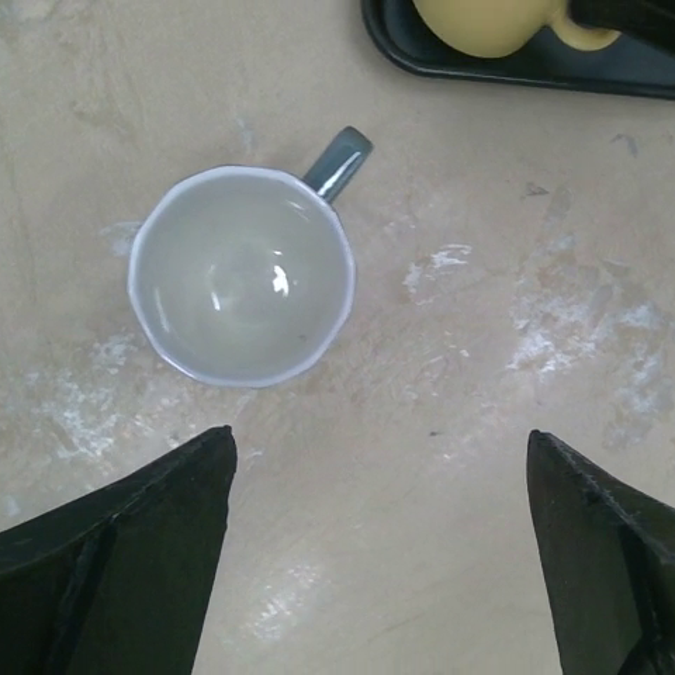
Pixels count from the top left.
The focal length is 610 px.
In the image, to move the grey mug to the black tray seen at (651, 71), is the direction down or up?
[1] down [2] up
[2] up
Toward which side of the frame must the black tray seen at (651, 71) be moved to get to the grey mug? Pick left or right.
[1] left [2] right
[1] left
